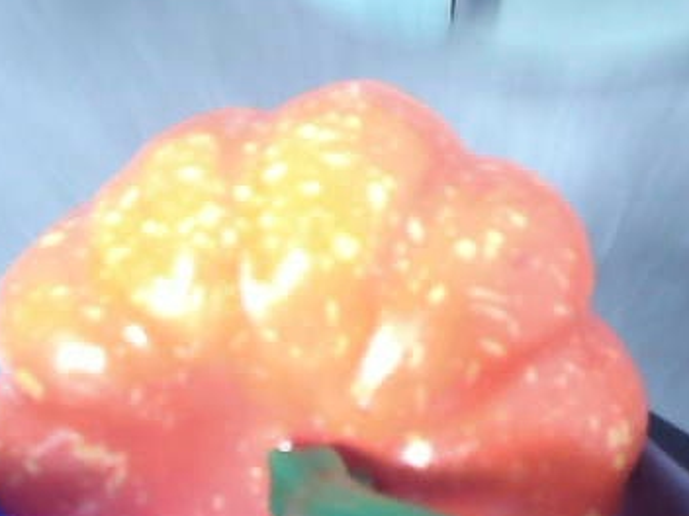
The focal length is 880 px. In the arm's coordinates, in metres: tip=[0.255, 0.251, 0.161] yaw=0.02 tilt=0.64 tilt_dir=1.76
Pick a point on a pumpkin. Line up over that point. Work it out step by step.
Pumpkin: pixel (320, 389)
Spot straight below the gripper: (302, 399)
Offset right in the image ≈ 0.007 m
Offset up in the image ≈ -0.002 m
Image right, in the arm's axes = (cos(yaw), sin(yaw)) = (cos(0.02), sin(0.02)) = (1.000, 0.020)
Image up, in the arm's axes = (-sin(yaw), cos(yaw)) = (-0.020, 1.000)
Move = offset right * image right + offset up * image up = 0.007 * (1.000, 0.020) + (-0.002) * (-0.020, 1.000) = (0.007, -0.002) m
Target = tip + move = (0.255, 0.251) + (0.007, -0.002) = (0.262, 0.249) m
Length of the move = sqrt(0.007^2 + (-0.002)^2) = 0.007 m
Lined up before the move (within 0.02 m)? 0.007 < 0.02, so yes
